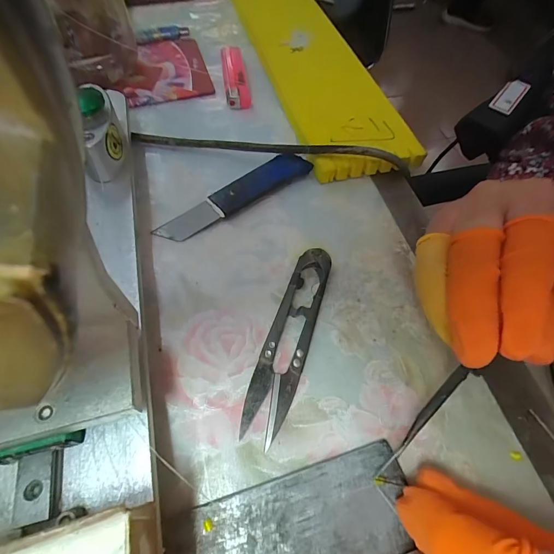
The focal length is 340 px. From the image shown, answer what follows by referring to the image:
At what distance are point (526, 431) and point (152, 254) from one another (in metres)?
0.210

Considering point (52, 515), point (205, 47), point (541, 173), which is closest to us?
point (52, 515)

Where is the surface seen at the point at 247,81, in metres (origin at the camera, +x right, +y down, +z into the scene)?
(-0.025, -0.166, 0.285)

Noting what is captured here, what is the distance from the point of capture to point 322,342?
17.3cm

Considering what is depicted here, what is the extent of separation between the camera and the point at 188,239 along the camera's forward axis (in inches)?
7.97

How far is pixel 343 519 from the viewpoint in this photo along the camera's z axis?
5.20 inches

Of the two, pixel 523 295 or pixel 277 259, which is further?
pixel 277 259

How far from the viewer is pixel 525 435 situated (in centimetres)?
15.5

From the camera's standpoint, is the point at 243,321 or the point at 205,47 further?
the point at 205,47

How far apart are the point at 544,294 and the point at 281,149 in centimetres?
17.2

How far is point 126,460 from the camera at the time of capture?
0.413 ft

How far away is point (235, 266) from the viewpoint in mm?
194

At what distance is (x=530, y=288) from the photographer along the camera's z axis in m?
0.126

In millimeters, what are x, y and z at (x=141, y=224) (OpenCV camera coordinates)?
(-83, -33, 207)

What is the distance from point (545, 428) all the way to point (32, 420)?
21.3 centimetres

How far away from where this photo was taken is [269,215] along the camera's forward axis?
21.5cm

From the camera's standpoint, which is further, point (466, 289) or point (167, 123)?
point (167, 123)

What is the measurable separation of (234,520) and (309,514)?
1.17 inches

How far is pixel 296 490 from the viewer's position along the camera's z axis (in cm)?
13.7

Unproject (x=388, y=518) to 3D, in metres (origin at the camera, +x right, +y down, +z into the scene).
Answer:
(0.044, 0.095, 0.132)

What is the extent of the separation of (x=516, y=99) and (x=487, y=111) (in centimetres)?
2.2

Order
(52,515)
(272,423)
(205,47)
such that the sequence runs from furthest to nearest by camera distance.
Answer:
(205,47), (272,423), (52,515)

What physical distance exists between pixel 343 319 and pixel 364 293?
0.021 metres
